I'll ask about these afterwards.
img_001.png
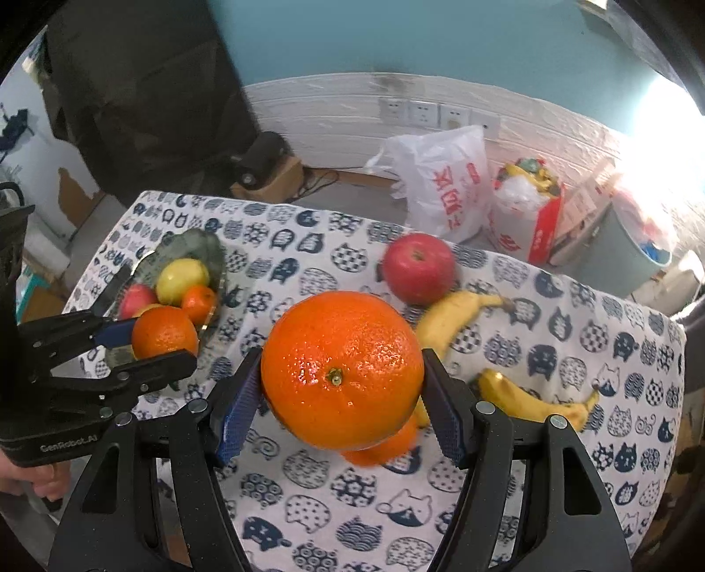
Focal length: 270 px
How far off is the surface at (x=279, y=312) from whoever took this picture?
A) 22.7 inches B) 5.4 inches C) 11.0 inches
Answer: C
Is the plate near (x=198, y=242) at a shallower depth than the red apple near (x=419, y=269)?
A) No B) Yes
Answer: A
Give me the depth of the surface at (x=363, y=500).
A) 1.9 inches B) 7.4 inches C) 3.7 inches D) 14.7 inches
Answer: B
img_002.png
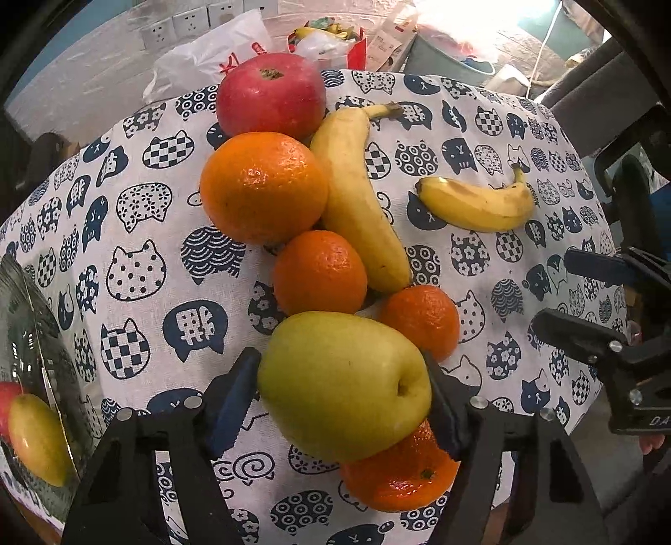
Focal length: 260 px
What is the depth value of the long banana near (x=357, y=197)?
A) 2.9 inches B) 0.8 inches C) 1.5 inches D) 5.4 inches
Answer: D
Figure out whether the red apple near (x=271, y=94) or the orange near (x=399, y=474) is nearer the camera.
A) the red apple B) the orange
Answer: B
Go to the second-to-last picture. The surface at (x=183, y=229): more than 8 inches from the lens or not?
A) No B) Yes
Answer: B
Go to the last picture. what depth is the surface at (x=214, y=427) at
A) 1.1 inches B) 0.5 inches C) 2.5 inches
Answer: C
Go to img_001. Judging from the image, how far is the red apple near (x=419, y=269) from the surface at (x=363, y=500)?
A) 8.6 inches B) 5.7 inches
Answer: A
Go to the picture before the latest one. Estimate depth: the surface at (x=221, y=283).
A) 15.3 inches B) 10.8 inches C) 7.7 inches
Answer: B
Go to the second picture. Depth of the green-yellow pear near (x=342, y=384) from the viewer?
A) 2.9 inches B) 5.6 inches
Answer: A
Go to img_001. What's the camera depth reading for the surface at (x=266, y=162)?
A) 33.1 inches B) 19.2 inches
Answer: A
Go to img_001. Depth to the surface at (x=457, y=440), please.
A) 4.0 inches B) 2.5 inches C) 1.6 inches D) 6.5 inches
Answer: B
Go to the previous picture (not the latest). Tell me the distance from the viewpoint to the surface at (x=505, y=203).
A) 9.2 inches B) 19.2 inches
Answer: B
